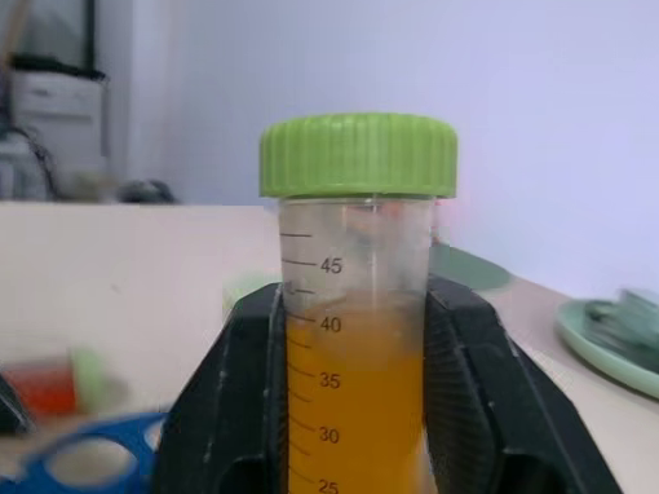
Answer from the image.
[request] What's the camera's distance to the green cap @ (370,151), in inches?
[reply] 2.9 inches
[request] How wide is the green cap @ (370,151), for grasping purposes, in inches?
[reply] 0.4 inches
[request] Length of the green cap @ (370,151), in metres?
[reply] 0.031 metres
